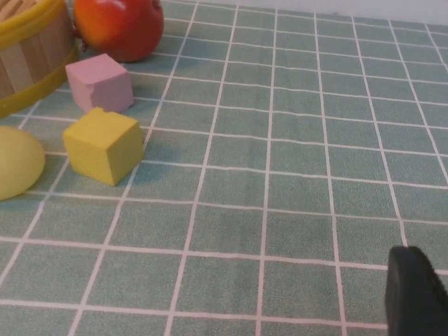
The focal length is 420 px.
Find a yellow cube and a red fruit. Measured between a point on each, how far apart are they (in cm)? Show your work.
Yellow cube: at (103, 136), depth ≈ 28.0 cm
Red fruit: at (118, 24), depth ≈ 36.6 cm
Gap across the image ≈ 10.8 cm
Depth gap = 36.6 - 28.0 = 8.6 cm
Total distance = sqrt(gap across the image^2 + depth gap^2) = sqrt(10.8^2 + 8.6^2) = 13.8 cm
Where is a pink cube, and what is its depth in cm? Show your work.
Position in the image: (97, 75)
Opposite edges: (72, 94), (129, 78)
Size in pixels = sqrt((129 - 72)^2 + (94 - 78)^2) = 59 px
Real size ≈ 4.8 cm
Distance from the camera = focal length * real size / size in pixels = 420 * 4.8 / 59 = 34.2 cm
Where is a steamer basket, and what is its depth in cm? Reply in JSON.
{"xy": [26, 49], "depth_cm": 32.9}
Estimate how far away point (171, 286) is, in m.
0.245
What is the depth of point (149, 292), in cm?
24.1
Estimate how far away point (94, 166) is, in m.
0.288
